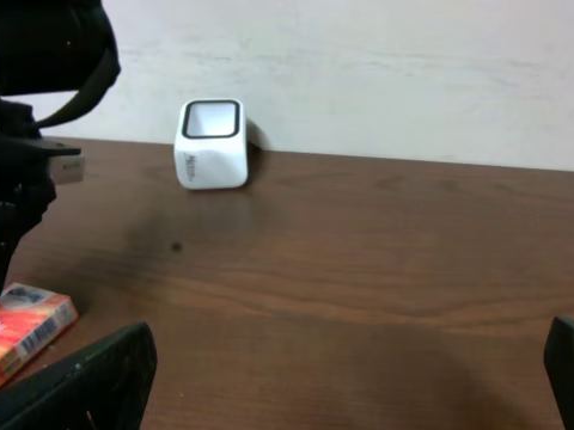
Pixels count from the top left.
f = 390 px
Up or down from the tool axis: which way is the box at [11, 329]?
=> down
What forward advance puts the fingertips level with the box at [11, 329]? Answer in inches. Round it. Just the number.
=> 5
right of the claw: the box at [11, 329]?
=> no
